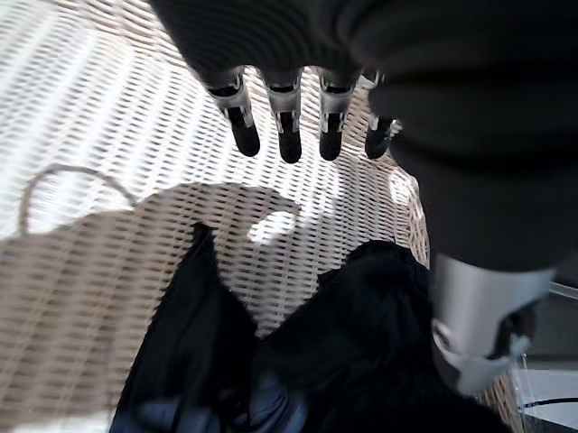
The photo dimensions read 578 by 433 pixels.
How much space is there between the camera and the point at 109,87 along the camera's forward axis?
229 millimetres

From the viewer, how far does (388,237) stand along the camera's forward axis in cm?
29.1

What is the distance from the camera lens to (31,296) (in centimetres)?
15.9

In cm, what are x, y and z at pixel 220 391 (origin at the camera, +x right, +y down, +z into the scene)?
(-3.9, 8.3, 14.8)

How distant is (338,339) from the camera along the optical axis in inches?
6.98

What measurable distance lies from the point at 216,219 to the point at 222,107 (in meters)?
0.112

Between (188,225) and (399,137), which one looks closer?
(399,137)

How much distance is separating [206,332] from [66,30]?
10.50 inches

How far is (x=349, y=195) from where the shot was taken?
291 mm

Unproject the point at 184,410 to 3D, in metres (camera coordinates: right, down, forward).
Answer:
(-0.053, 0.086, 0.137)

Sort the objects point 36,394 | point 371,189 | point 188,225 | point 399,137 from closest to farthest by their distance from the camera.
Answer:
point 399,137, point 36,394, point 188,225, point 371,189

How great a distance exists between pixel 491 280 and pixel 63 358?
0.202 metres

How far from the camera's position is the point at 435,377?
0.548 ft

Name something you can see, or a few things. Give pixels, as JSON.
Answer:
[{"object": "dark cloth", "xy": [298, 362]}, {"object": "weave", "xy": [100, 135]}]

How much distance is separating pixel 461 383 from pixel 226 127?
0.839 feet

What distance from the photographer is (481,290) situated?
0.064 meters

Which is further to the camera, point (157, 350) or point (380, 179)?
point (380, 179)

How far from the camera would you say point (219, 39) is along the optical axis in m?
0.073
